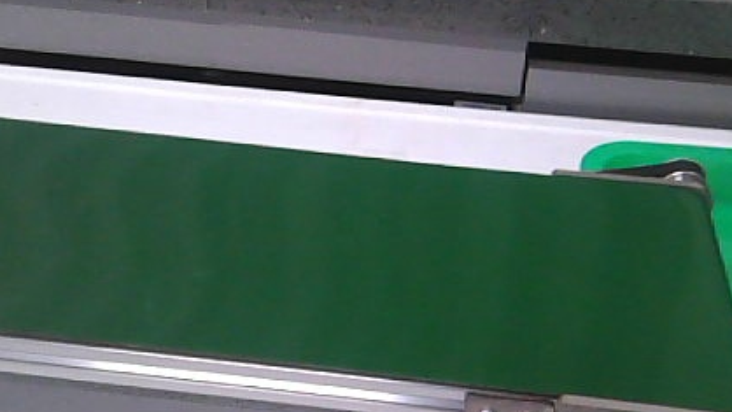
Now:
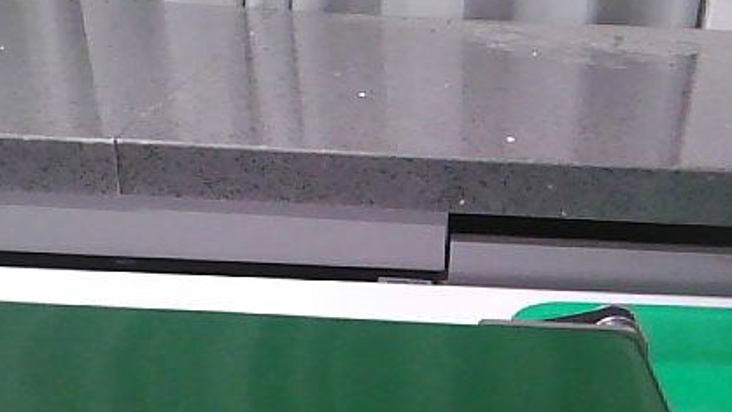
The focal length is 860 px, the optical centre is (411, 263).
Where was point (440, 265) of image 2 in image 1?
[516, 91]
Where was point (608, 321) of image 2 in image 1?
[677, 176]
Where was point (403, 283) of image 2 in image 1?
[478, 108]
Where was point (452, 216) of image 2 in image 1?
[532, 44]
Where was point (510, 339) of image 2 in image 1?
[579, 192]
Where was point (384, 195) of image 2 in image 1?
[465, 20]
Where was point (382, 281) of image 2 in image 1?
[458, 105]
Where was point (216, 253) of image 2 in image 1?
[298, 70]
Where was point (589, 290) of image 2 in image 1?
[662, 122]
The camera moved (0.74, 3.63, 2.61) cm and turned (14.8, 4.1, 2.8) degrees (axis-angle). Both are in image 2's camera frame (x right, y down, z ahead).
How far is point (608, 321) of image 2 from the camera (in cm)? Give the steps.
Same point in image 1: (677, 176)
Lens distortion: small
With the camera's turn undone = (677, 176) rotated by (-14.8, -4.1, -2.8) degrees = (613, 388)
Parallax in y = 388 − 321 = 67 px
Pixels from centre = 388 − 263 = 125 px
Depth = (focal length × move down − pixels from centre × move ahead) ÷ parallax = (860 × 3.63 − 125 × 2.61) ÷ 67 = (3121.8 − 326.25) ÷ 67 = 2795.55 ÷ 67 = 41.7 cm
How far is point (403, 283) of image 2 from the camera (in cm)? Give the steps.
Same point in image 1: (478, 108)
Lens distortion: small
With the camera's turn undone = (478, 108) rotated by (-14.8, -4.1, -2.8) degrees = (413, 331)
Parallax in y = 331 − 283 = 48 px
Pixels from centre = 331 − 263 = 68 px
Depth = (focal length × move down − pixels from centre × move ahead) ÷ parallax = (860 × 3.63 − 68 × 2.61) ÷ 48 = (3121.8 − 177.48) ÷ 48 = 2944.32 ÷ 48 = 61.3 cm
